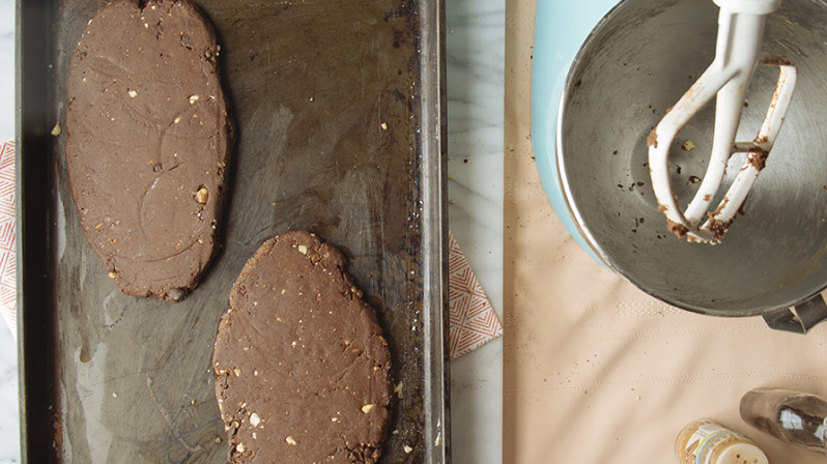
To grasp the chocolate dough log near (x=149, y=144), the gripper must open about 11.2 cm.
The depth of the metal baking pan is 63.0 cm.
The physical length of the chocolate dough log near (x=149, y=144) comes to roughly 20.4 cm.
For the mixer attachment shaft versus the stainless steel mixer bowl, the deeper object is the stainless steel mixer bowl.
